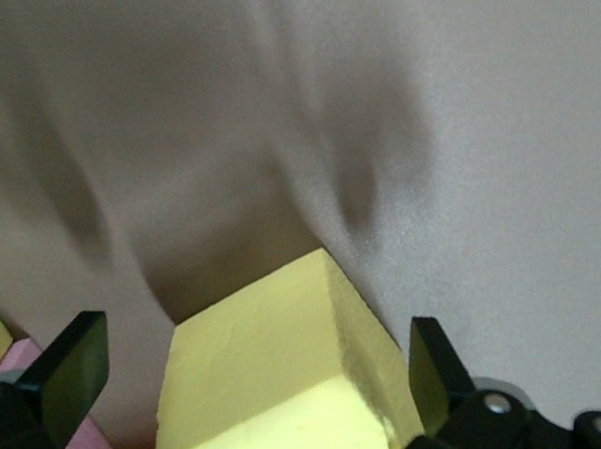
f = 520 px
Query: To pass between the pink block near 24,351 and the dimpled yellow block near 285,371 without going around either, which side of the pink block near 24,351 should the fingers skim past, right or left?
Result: right
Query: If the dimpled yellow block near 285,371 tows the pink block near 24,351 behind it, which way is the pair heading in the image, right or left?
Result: right
